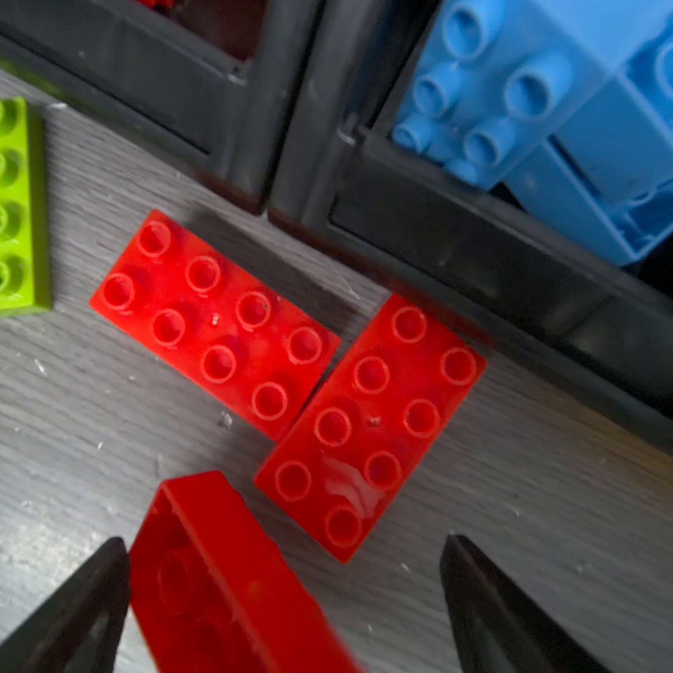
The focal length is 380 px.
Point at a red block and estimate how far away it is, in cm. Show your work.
Position in the image: (176, 295)
Edges: (120, 256), (311, 391)
Size in the image = √((311 - 120)² + (391 - 256)²) = 234 px
Real size ≈ 6.2 cm
Depth = focal length · real size / size in the image = 380 · 6.2 / 234 = 10.1 cm
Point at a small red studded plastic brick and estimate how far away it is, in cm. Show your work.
Position in the image: (348, 454)
Edges: (319, 389), (418, 462)
Size in the image = √((418 - 319)² + (462 - 389)²) = 123 px
Real size ≈ 3.2 cm
Depth = focal length · real size / size in the image = 380 · 3.2 / 123 = 9.9 cm
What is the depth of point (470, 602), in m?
0.088
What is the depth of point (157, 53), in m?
0.086
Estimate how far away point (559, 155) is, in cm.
10.1
